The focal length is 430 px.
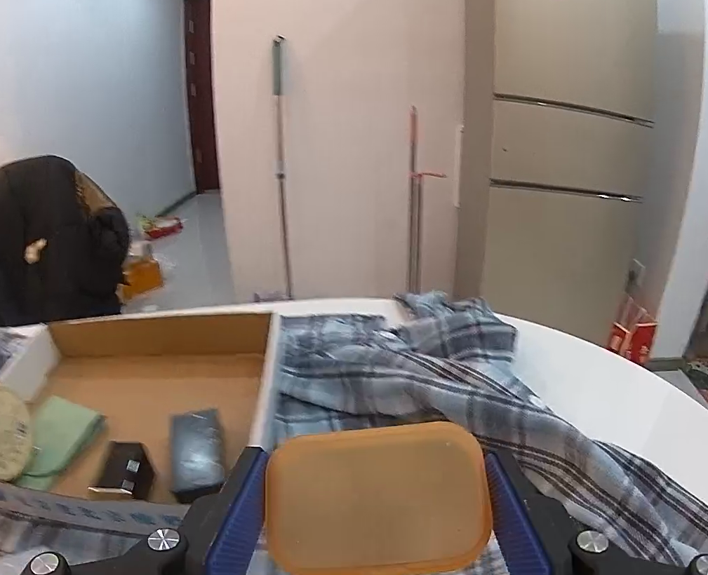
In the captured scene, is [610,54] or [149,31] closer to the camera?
[610,54]

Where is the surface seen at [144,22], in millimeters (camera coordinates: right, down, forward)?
(-1788, -2345, 2879)

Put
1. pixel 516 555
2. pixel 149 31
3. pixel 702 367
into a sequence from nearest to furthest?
pixel 516 555, pixel 702 367, pixel 149 31

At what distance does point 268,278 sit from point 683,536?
5.759 ft

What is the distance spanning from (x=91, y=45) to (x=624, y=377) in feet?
10.944

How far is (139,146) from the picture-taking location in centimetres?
312.3

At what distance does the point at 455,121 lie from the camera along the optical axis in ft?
4.978

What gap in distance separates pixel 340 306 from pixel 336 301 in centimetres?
1.6

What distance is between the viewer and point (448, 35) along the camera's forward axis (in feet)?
4.539

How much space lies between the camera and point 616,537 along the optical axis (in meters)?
0.149

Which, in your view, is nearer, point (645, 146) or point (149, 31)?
point (645, 146)

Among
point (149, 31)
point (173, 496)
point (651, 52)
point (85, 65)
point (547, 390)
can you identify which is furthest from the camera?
point (149, 31)

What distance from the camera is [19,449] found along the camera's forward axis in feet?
0.714

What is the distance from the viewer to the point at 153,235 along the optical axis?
9.865 feet

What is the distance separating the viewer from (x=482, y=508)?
91 millimetres

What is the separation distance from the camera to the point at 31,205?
118.2 cm

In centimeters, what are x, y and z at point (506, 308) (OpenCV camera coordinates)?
(48.7, 6.1, 131.8)

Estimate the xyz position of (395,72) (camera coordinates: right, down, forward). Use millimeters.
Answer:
(143, -803, 1457)

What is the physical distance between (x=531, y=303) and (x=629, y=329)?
44.8 centimetres

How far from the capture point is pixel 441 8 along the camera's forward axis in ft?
4.400

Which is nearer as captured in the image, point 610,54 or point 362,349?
point 362,349

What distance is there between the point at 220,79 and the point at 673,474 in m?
1.746

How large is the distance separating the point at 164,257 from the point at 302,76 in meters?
1.711
